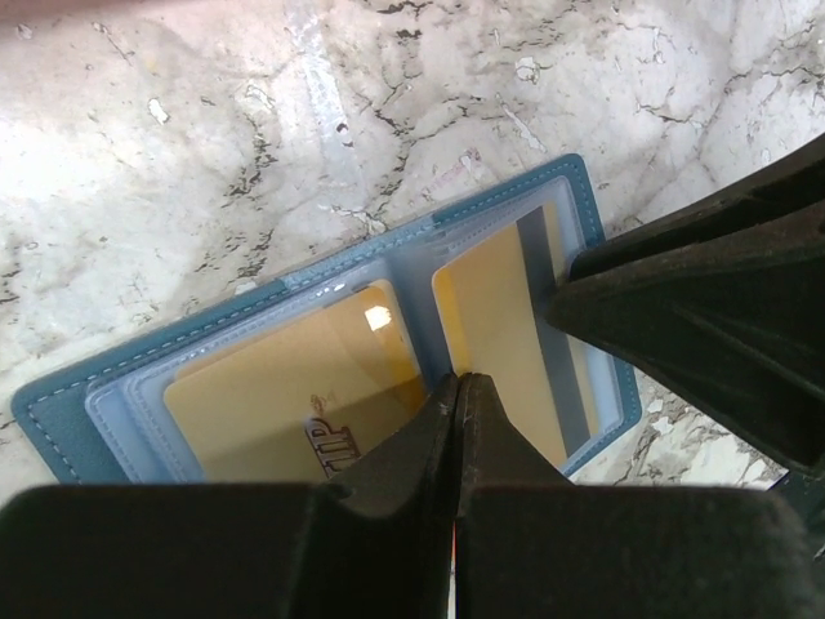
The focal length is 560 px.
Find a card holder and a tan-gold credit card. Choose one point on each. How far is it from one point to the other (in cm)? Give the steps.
Card holder: at (103, 428), depth: about 11.5 cm
Tan-gold credit card: at (289, 402), depth: about 12.8 cm
Offset across the image: about 3.4 cm
Depth offset = 12.8 - 11.5 = 1.3 cm
Straight-line distance = sqrt(offset across the image^2 + depth offset^2) = sqrt(3.4^2 + 1.3^2) = 3.6 cm
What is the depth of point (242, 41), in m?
0.123
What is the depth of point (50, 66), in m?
0.106
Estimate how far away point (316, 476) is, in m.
0.134
